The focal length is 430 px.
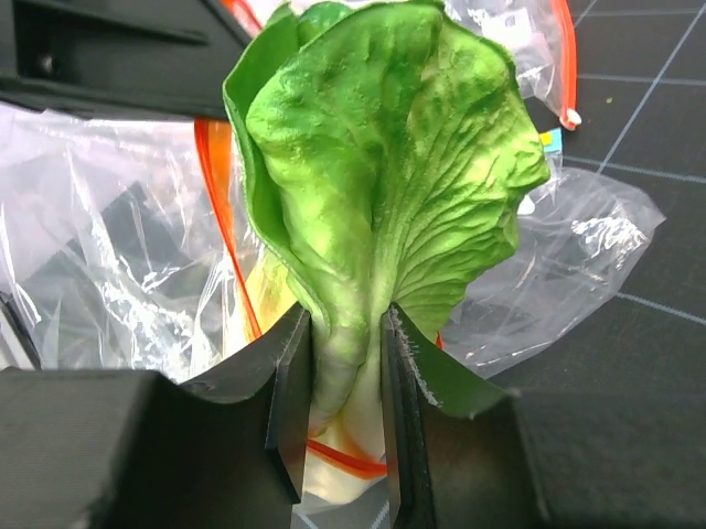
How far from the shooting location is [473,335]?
0.928 feet

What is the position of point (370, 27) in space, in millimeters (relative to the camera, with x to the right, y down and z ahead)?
(4, -57, 102)

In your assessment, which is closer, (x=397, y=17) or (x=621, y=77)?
(x=397, y=17)

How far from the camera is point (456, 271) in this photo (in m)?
0.139

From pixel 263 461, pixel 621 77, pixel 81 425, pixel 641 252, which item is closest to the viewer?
pixel 81 425

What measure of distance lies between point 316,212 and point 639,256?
0.251 m

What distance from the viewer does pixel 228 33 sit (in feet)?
0.450

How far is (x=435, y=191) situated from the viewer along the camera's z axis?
126 mm

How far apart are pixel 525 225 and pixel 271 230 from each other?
0.780ft

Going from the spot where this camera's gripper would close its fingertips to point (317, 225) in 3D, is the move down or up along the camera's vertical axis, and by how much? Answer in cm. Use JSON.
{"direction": "up", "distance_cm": 2.8}

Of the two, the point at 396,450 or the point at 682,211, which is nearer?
the point at 396,450

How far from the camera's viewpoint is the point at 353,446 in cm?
14.1

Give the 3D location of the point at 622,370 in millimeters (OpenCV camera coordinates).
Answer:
(149, 60, 238)

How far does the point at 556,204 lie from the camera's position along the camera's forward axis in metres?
0.301

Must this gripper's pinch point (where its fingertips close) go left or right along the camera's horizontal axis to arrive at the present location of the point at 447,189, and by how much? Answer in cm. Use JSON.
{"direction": "right", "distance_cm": 3.0}

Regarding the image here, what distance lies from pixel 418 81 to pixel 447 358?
7.1 centimetres

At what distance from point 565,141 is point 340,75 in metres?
0.315

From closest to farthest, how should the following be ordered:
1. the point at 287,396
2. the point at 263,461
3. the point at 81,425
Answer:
1. the point at 81,425
2. the point at 263,461
3. the point at 287,396

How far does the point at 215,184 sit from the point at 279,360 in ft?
0.262

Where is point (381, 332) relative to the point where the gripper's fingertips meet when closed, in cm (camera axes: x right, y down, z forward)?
(1.1, 0.2, -2.2)

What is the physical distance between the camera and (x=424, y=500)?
6.8cm

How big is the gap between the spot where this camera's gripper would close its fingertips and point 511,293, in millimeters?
179

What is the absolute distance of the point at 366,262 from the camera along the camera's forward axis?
0.120 m

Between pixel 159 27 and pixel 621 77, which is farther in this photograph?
pixel 621 77

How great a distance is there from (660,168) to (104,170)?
2.074 feet

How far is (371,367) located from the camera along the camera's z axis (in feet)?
0.425

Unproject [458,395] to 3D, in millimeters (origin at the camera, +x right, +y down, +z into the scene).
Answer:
(18, 23, 74)
